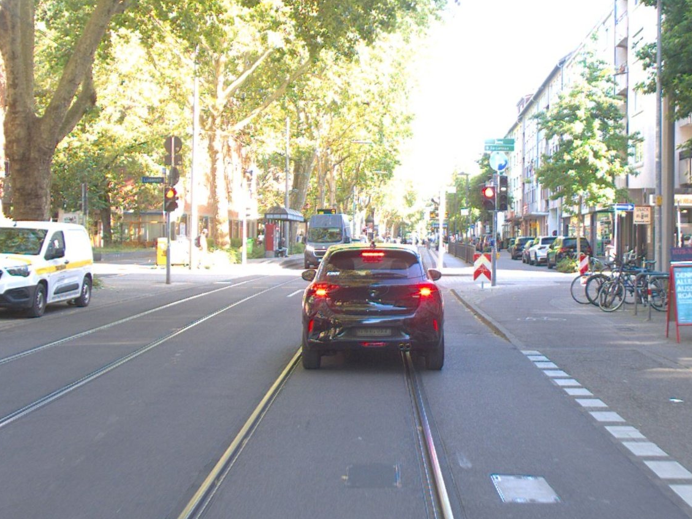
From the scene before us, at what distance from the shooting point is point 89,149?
63.8 metres

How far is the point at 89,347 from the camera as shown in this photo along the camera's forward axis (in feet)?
46.0

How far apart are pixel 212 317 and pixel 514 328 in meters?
6.08

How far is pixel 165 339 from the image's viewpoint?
50.5 feet

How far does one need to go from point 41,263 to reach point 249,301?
18.9 feet

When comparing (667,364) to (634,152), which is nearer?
(667,364)

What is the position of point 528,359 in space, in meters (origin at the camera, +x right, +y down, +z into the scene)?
(2.36, 1.23, 12.68)

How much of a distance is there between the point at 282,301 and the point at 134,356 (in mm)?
10947

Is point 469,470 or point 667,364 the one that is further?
point 667,364

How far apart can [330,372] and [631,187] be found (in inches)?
1757

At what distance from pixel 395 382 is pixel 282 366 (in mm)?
1916

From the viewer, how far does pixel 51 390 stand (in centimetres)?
1017

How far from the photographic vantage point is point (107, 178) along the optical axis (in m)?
67.4

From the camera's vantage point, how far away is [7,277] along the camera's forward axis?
19073mm

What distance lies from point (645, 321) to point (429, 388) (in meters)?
8.28

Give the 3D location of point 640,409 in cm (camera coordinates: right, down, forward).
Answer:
(274, 133, 907)

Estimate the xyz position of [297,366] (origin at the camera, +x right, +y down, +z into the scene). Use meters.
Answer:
(-0.59, 1.26, 12.30)

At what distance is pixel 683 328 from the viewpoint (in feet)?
52.8

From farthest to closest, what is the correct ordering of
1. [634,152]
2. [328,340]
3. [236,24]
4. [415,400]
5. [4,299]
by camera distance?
[634,152] > [236,24] > [4,299] > [328,340] > [415,400]

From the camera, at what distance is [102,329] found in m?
16.9

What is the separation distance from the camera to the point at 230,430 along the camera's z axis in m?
8.03

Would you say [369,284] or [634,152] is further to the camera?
[634,152]

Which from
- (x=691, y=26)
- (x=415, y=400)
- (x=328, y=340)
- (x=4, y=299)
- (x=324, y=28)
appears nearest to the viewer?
(x=415, y=400)
